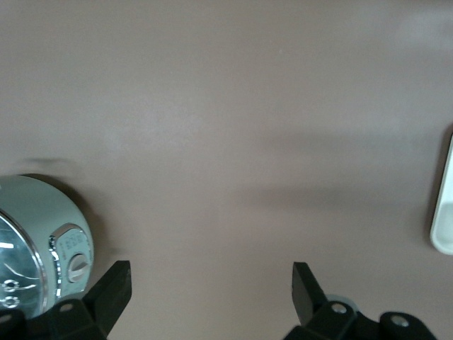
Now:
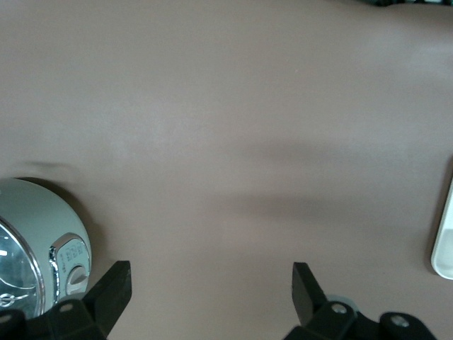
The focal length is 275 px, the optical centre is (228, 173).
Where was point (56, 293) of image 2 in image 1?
[58, 281]
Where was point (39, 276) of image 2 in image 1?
[41, 266]
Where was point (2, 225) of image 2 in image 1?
[4, 219]
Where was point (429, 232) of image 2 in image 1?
[427, 207]
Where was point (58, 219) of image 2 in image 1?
[57, 211]
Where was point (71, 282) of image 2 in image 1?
[72, 269]
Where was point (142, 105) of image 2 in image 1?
[131, 96]
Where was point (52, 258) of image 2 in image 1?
[51, 247]
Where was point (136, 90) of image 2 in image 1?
[124, 82]
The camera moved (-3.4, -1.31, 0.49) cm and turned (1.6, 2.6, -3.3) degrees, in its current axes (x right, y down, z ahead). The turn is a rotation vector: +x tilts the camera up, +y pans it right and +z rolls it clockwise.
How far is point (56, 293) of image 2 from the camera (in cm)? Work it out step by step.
In image 1: (58, 281)
Lens distortion: small
Corrected for the turn = (58, 281) rotated by (-1.6, -2.6, 3.3) degrees = (32, 283)
Parallax in x = 32 − 56 = -24 px
Pixels from centre = 32 − 228 = -196 px
Depth = (focal length × move right − pixels from centre × move ahead) ÷ parallax = (275 × (-3.4) − (-196) × 0.49) ÷ (-24) = (-935 − (-96.04)) ÷ (-24) = -838.96 ÷ (-24) = 35.0 cm
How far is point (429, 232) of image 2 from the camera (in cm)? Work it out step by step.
In image 1: (427, 207)
Lens distortion: small
Corrected for the turn = (427, 207) rotated by (-1.6, -2.6, 3.3) degrees = (407, 224)
Parallax in x = 407 − 429 = -22 px
Pixels from centre = 407 − 228 = 179 px
Depth = (focal length × move right − pixels from centre × move ahead) ÷ parallax = (275 × (-3.4) − 179 × 0.49) ÷ (-22) = (-935 − 87.71) ÷ (-22) = -1022.71 ÷ (-22) = 46.5 cm
